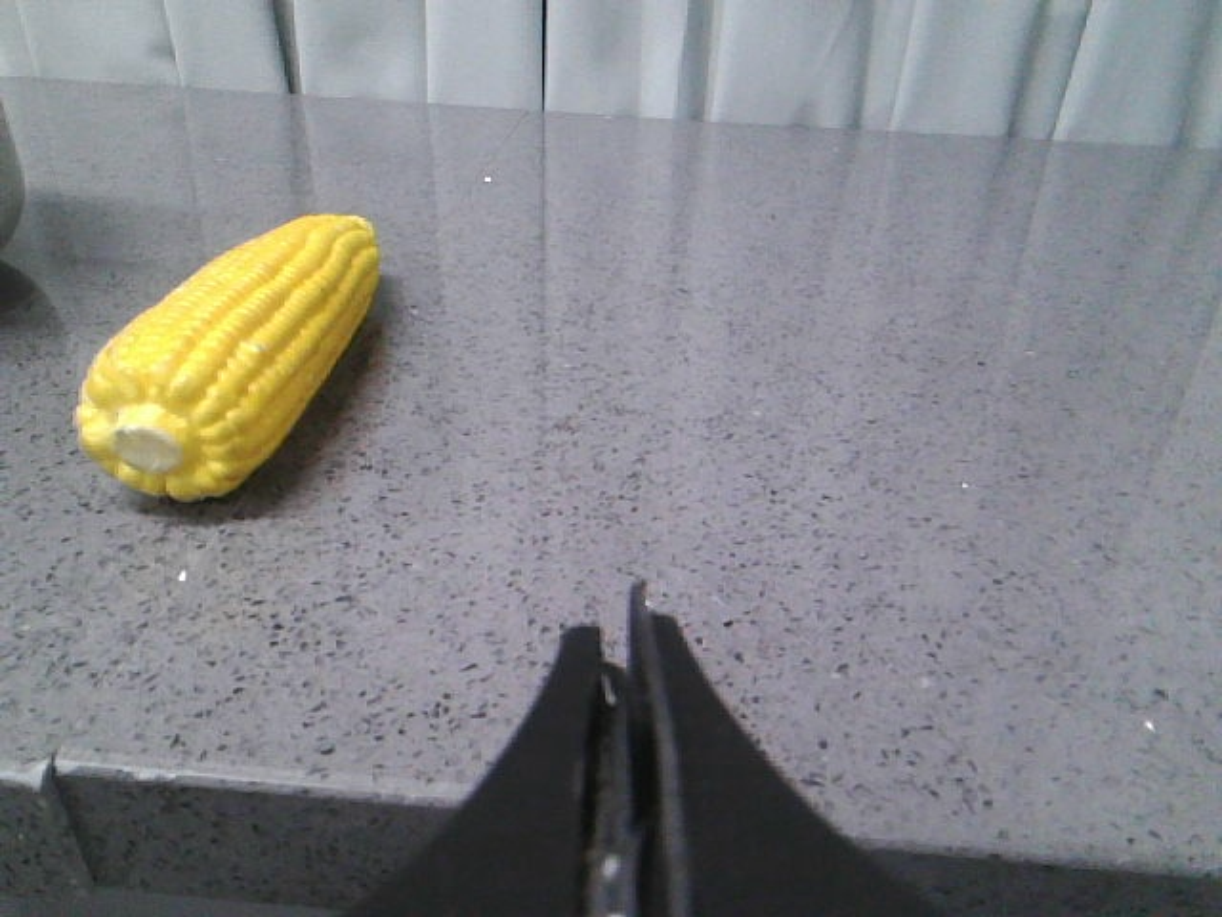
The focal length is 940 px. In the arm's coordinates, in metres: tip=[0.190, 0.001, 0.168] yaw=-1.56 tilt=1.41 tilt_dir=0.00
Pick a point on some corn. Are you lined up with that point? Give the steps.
Corn: at (201, 386)
Spot straight below the gripper: below the image
Offset right in the image ≈ -0.106 m
Offset up in the image ≈ 0.131 m
Image right, in the arm's axes = (cos(yaw), sin(yaw)) = (cos(-1.56), sin(-1.56)) = (0.011, -1.000)
Image up, in the arm's axes = (-sin(yaw), cos(yaw)) = (1.000, 0.011)
Move = offset right × image right + offset up × image up = -0.106 × (0.011, -1.000) + 0.131 × (1.000, 0.011) = (0.130, 0.107) m
Goal = tip + move = (0.190, 0.001) + (0.130, 0.107) = (0.320, 0.108) m
Distance to move = √(0.130² + 0.107²) = 0.168 m
Lined up (within 0.02 m)? 0.168 ≥ 0.02, so no
